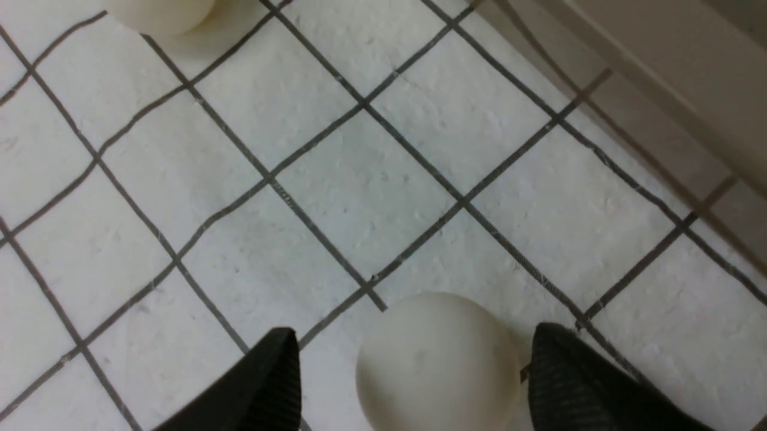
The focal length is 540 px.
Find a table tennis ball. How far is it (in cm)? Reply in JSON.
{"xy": [438, 363], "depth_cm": 12.0}
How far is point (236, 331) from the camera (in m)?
0.163
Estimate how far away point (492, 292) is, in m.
0.156
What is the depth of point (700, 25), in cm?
7.6
